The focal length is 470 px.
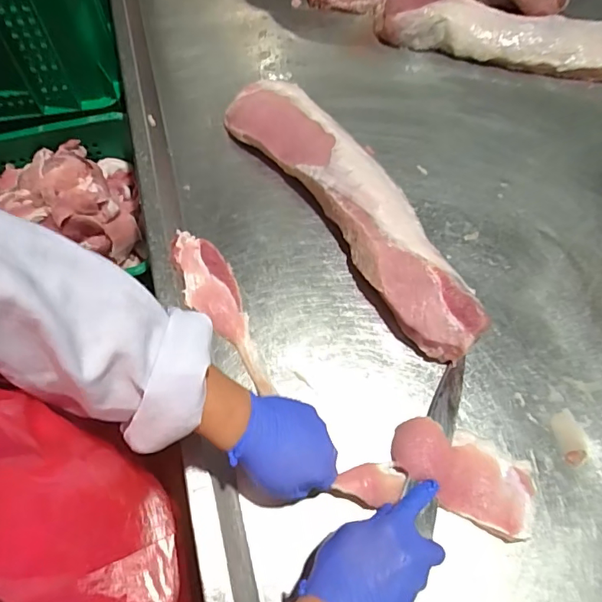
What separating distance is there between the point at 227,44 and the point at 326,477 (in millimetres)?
786

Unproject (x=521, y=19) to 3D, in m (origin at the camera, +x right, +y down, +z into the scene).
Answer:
(0.409, -0.522, 0.876)

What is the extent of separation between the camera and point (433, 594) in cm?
47.7

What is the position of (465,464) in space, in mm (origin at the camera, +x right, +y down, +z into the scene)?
(177, 176, 510)

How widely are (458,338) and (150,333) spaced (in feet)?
1.18

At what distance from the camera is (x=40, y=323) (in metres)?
0.30

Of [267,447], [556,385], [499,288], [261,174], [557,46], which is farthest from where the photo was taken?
[557,46]

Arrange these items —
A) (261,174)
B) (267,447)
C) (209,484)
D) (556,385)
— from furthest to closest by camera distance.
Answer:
(261,174)
(556,385)
(209,484)
(267,447)

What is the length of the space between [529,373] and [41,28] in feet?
2.81

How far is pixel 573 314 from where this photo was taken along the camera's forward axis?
0.63 m

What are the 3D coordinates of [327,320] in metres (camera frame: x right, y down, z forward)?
(0.034, 0.025, 0.607)

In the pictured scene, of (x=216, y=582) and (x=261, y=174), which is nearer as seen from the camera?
(x=216, y=582)

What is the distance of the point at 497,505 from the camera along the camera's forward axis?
499 mm

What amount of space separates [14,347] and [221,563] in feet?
0.99

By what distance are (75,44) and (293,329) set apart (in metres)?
0.58

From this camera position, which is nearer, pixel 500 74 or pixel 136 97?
pixel 136 97

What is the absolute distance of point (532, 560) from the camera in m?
0.49

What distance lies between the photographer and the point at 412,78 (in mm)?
857

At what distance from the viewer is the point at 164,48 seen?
852mm

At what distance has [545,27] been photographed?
34.14 inches

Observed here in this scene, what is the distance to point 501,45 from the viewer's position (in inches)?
34.20

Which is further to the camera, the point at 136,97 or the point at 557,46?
the point at 557,46

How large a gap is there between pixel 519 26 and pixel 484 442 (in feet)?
2.52
